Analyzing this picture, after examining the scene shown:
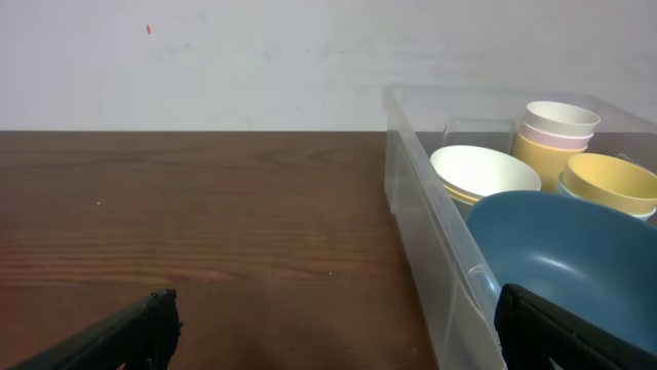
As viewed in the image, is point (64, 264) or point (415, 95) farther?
point (415, 95)

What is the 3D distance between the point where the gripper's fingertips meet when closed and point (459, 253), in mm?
96

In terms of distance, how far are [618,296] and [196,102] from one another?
588mm

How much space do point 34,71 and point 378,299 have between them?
0.616 m

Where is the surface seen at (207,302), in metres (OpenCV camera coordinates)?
(-0.109, 0.103, 0.294)

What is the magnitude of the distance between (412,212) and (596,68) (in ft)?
1.837

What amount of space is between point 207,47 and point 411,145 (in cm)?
40.4

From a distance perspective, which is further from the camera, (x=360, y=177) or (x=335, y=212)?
(x=360, y=177)

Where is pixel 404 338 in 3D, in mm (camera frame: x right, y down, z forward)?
(61, 127, 275)

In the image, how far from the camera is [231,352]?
25.7 cm

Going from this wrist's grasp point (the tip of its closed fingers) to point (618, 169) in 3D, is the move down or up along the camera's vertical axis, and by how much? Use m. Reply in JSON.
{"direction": "up", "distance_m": 0.050}

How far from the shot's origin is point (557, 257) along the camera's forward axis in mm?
286

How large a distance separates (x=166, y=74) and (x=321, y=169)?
295 millimetres

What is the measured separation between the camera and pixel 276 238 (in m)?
0.369

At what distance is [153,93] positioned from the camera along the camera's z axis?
0.546m

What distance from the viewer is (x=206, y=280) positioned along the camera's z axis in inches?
12.42

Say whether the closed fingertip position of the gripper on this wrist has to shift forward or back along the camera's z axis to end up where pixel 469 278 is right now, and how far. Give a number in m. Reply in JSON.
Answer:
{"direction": "forward", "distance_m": 0.057}

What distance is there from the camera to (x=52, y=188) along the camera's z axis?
42.8cm

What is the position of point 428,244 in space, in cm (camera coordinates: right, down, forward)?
(7.2, 4.3, 24.6)

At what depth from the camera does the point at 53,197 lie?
0.411m

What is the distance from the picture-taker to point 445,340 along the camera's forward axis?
0.228 m

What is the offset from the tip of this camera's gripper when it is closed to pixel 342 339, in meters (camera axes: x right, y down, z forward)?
(0.010, 0.092, 0.176)

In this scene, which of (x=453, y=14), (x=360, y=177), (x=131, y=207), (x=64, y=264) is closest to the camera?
(x=64, y=264)

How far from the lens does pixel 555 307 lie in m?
0.076

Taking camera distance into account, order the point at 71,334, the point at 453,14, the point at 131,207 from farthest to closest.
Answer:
the point at 453,14 > the point at 131,207 > the point at 71,334

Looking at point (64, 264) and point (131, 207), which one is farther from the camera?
point (131, 207)

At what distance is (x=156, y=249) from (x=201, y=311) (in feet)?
0.336
